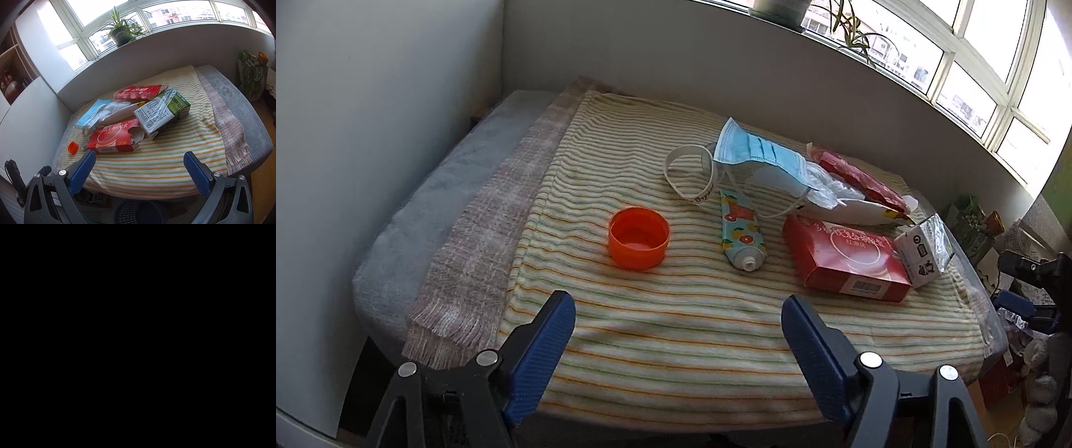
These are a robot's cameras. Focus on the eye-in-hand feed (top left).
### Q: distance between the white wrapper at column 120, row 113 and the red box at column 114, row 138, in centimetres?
7.5 centimetres

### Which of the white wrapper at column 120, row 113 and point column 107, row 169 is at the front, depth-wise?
point column 107, row 169

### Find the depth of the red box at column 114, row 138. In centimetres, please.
24.2 centimetres

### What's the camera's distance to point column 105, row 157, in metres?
0.244 metres

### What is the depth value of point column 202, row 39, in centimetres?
28.7 centimetres

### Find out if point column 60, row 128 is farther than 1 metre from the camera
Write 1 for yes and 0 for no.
0

